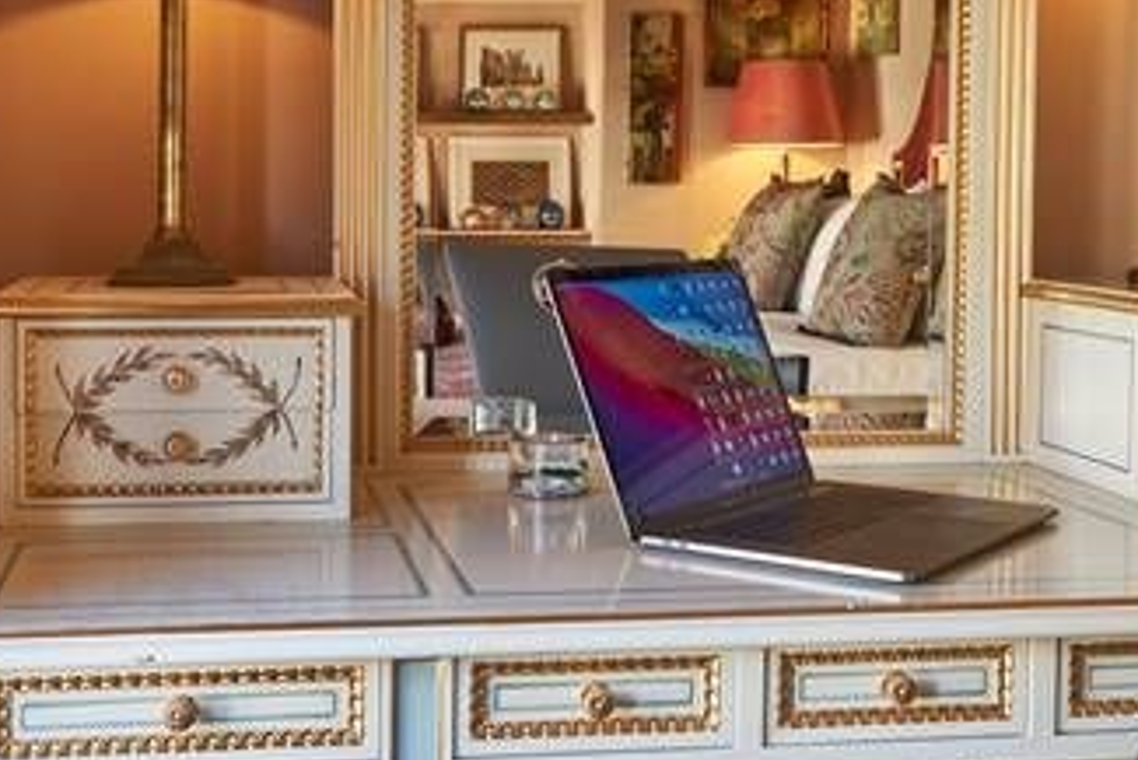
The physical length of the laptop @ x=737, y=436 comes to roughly 0.39 metres.
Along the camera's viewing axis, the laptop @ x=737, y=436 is 1.98 metres out.
